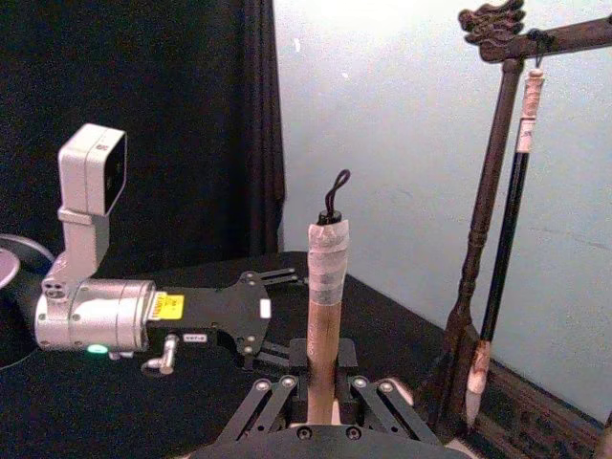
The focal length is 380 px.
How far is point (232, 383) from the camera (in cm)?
43.2
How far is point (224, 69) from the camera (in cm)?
85.3
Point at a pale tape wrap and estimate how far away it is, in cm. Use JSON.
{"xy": [328, 239], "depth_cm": 11.7}
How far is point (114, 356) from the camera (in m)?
0.320
